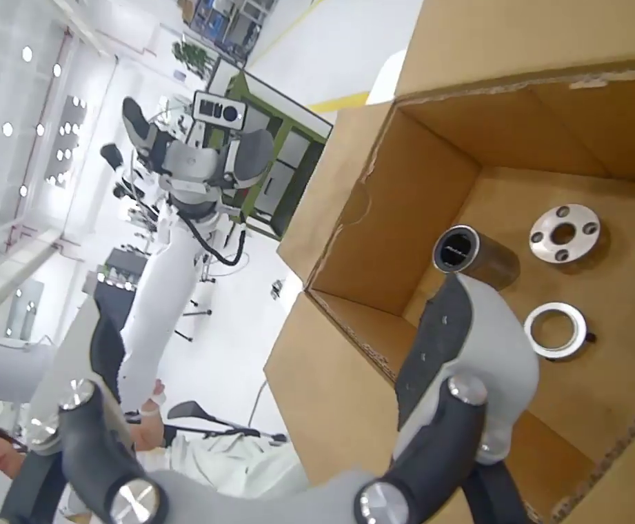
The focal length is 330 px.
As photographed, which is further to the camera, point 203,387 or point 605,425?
point 203,387

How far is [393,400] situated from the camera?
0.241m

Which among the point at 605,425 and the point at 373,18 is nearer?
the point at 605,425

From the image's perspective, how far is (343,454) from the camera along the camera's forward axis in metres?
0.258

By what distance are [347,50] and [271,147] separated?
107.28 inches

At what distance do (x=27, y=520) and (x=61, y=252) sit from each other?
22.106 feet

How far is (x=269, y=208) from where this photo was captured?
7.360 ft

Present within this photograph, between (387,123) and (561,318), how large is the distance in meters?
0.260

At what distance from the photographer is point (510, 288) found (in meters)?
0.361

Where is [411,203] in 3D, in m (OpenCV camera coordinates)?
(0.114, -0.071, 0.425)

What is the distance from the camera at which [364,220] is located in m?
0.406

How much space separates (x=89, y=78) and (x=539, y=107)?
6891 millimetres

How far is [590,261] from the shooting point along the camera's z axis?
307 millimetres

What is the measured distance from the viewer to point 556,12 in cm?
22.1

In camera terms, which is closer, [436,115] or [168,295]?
[436,115]

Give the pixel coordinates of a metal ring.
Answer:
[556, 331]

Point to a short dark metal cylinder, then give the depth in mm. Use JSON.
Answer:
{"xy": [476, 258], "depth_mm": 334}

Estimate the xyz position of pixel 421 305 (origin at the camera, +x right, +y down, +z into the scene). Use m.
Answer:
(0.136, 0.059, 0.450)

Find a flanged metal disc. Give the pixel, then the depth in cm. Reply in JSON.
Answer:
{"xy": [563, 232], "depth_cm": 33.3}

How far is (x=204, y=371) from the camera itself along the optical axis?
2.864 m
